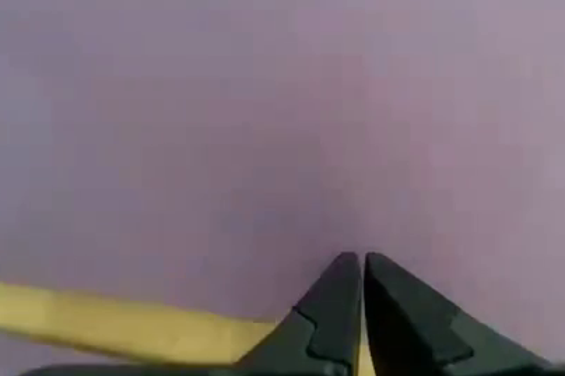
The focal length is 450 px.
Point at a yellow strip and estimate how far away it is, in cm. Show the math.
Position in the image: (141, 331)
Edges: (66, 344), (74, 292)
Size in pixels = √((74 − 66)² + (344 − 292)²) = 53 px
Actual size ≈ 1.3 cm
Depth = focal length × actual size ÷ size in pixels = 450 × 1.3 ÷ 53 = 11.0 cm
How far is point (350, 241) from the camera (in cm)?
11.5
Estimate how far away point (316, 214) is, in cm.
11.3
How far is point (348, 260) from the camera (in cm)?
9.7
